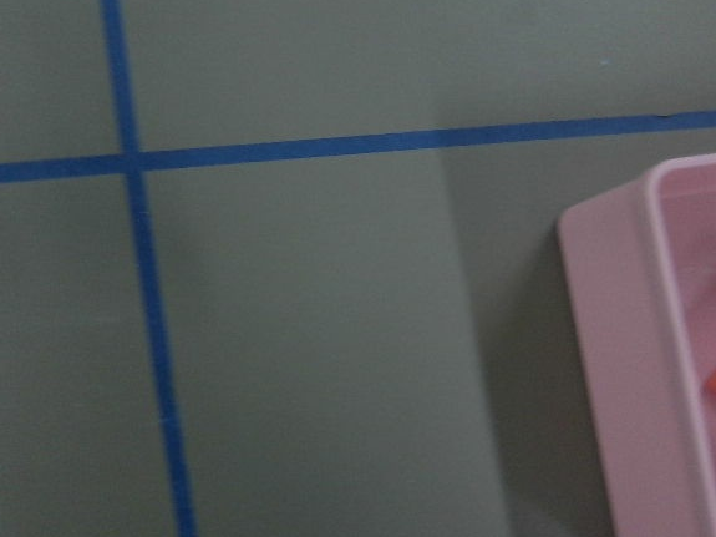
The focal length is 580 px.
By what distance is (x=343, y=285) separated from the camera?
12.60 inches

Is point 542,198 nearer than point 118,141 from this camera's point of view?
No

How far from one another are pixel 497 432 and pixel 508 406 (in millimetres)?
16

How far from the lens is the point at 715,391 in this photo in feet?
1.128

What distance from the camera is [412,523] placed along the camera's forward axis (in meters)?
0.326

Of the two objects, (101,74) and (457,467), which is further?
(457,467)

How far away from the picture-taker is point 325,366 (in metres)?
0.319

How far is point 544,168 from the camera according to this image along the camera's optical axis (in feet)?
1.093

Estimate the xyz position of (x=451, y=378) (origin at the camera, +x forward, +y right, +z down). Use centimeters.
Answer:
(32.8, 5.3, 6.2)

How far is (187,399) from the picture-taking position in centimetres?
31.0

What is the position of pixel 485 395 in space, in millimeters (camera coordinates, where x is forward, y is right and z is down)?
(330, 73, 73)

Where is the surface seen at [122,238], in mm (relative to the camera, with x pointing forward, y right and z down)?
(305, -124, -16)

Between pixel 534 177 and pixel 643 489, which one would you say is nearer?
pixel 643 489

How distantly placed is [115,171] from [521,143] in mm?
224

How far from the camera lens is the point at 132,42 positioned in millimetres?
305

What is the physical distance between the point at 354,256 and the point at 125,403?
0.145m

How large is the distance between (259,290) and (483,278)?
0.126 metres

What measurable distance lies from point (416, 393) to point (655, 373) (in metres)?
0.122

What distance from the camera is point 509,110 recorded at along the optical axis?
0.330 m

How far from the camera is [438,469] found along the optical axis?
328mm

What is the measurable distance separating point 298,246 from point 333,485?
0.438 ft
